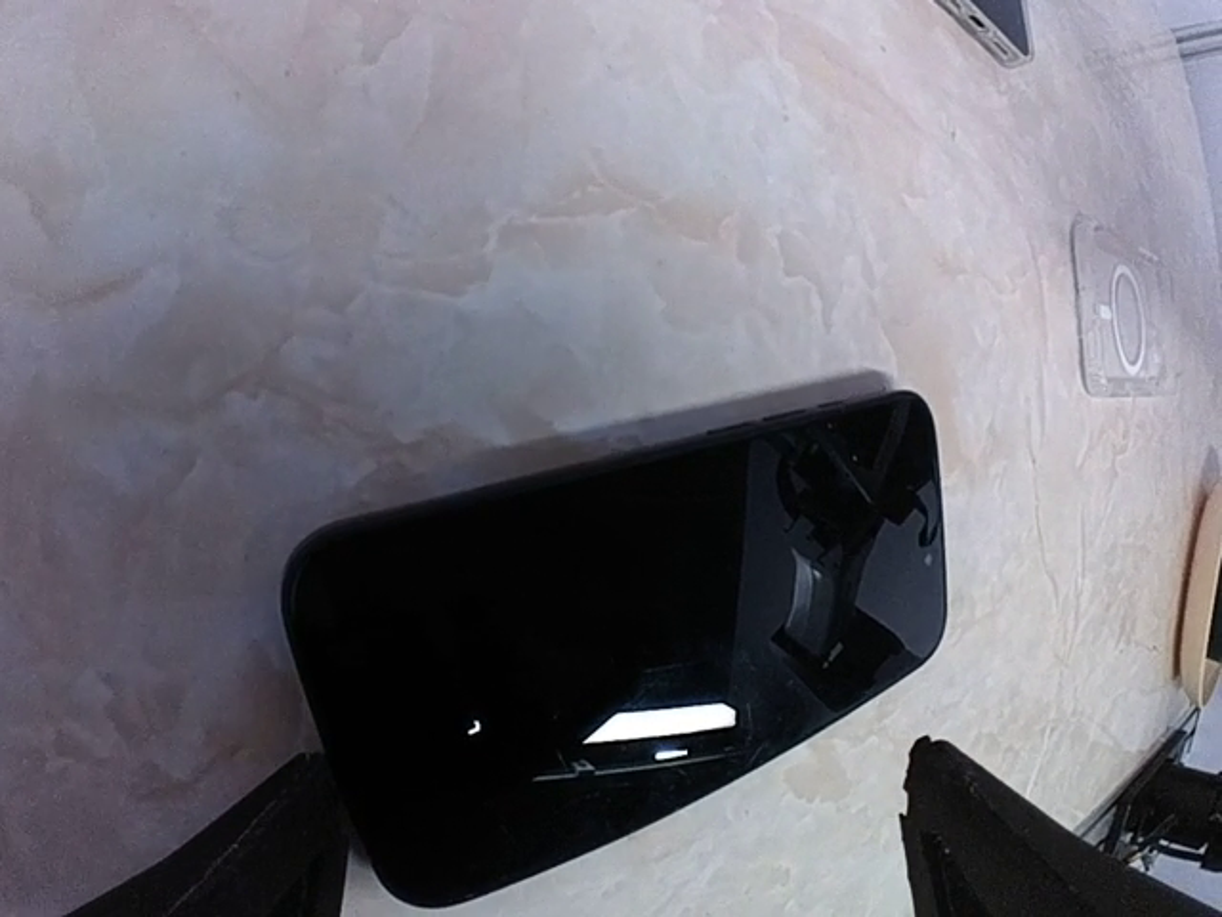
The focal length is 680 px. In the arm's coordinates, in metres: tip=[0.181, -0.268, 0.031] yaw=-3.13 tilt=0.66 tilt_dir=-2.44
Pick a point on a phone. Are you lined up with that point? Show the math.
Phone: pixel (541, 660)
Spot straight below the gripper: (568, 750)
Error right in the image ≈ -0.005 m
Error up in the image ≈ 0.018 m
Image right, in the arm's axes = (cos(yaw), sin(yaw)) = (cos(-3.13), sin(-3.13)) = (-1.000, -0.012)
Image up, in the arm's axes = (-sin(yaw), cos(yaw)) = (0.012, -1.000)
Move = error right · image right + error up · image up = -0.005 · (-1.000, -0.012) + 0.018 · (0.012, -1.000) = (0.005, -0.018) m
Target = tip + move = (0.181, -0.268) + (0.005, -0.018) = (0.186, -0.286) m
Length of the move = √(0.005² + (-0.018)²) = 0.019 m
Lined up (within 0.02 m)? 0.019 < 0.02, so yes
